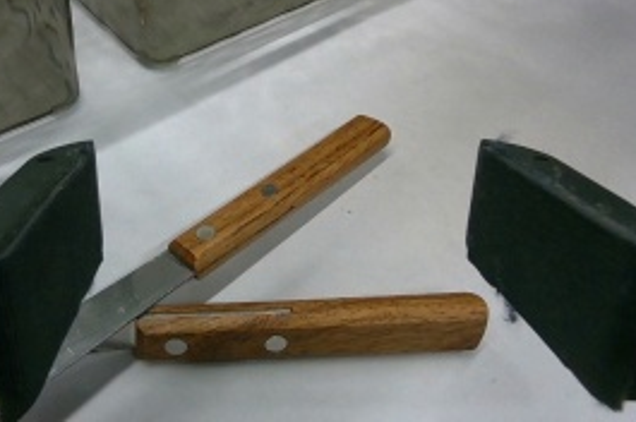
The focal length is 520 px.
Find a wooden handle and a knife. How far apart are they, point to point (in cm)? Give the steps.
Wooden handle: at (231, 226), depth: about 15.7 cm
Knife: at (277, 195), depth: about 16.8 cm
Difference in the image plane: about 1.7 cm
Depth difference = 16.8 - 15.7 = 1.1 cm
Distance = sqrt(difference in the image plane^2 + depth difference^2) = sqrt(1.7^2 + 1.1^2) = 2.0 cm
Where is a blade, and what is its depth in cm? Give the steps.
Location: (130, 296)
Edge pixels: (99, 293), (121, 324)
Apparent span = sqrt((121 - 99)^2 + (324 - 293)^2) = 38 px
Actual span: about 1.0 cm
Depth = focal length * actual span / apparent span = 520 * 1.0 / 38 = 13.7 cm
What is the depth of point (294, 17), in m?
0.265
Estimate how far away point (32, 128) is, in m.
0.193
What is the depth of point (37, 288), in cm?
7.2
